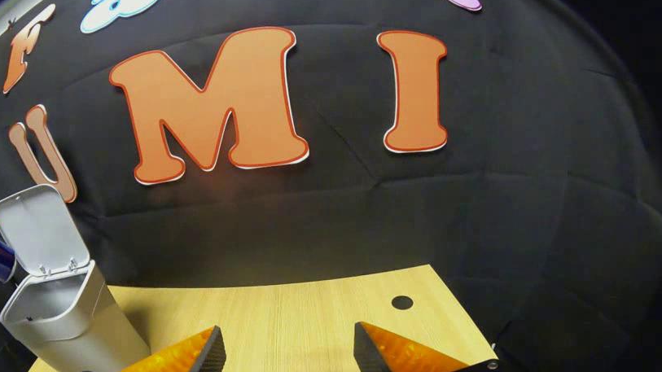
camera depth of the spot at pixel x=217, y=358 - 10.3 centimeters
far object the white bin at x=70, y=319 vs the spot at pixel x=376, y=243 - the spot at pixel x=376, y=243
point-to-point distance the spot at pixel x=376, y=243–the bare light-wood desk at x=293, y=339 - 32.1 centimeters
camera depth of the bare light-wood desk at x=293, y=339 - 45.3 centimeters
